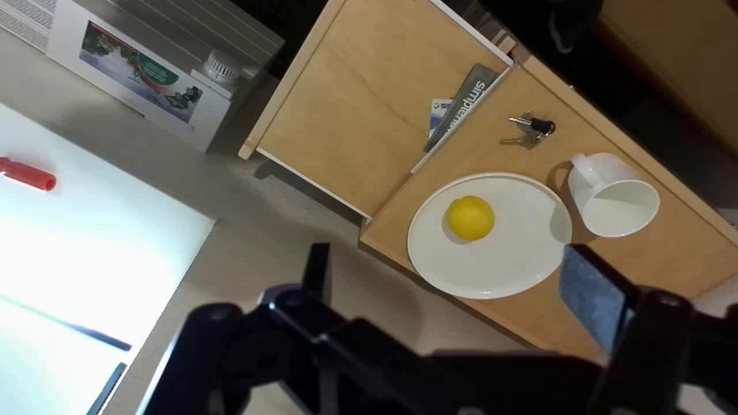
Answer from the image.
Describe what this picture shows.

A dark robot gripper is over a wooden surface holding a plate with a yellow object on it, a cup on its side and some keys, with a bright white surface off to the left.

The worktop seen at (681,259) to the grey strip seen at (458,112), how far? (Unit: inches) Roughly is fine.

20 in

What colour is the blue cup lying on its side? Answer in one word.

White

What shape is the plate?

The plate is round.

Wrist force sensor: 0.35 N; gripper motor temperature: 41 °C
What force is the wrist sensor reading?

0.35 N

